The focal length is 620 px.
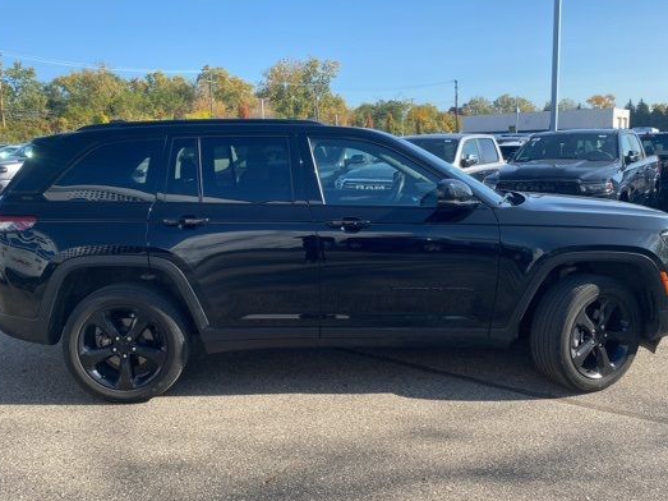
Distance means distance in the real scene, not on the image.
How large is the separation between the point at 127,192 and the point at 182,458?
1.75 meters

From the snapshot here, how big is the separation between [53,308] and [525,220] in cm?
316

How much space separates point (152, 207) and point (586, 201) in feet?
10.1

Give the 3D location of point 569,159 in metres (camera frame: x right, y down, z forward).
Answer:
(3.93, -1.53, 10.40)

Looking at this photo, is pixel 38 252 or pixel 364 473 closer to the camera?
pixel 364 473

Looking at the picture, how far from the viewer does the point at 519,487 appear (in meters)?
3.05

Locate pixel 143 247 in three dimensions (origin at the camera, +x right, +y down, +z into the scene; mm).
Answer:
(-1225, -21, 3990)

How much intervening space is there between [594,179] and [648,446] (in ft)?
20.9

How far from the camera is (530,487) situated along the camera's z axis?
120 inches

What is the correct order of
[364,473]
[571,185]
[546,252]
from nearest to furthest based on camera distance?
[364,473], [546,252], [571,185]

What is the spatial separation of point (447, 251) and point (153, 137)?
2.09 metres

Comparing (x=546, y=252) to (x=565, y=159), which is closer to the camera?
(x=546, y=252)

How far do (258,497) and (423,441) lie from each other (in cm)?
103

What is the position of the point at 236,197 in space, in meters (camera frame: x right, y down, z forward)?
(-0.64, -0.35, 4.06)

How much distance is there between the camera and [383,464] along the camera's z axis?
3.29m

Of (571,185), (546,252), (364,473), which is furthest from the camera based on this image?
(571,185)

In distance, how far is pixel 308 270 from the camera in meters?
4.01

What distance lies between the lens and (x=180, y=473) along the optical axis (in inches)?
128

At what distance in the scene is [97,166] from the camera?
4.13 metres

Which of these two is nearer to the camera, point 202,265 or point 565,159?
point 202,265

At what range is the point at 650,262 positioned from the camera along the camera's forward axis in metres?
4.07

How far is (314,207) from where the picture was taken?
4.02m

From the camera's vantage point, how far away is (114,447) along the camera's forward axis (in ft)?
11.7
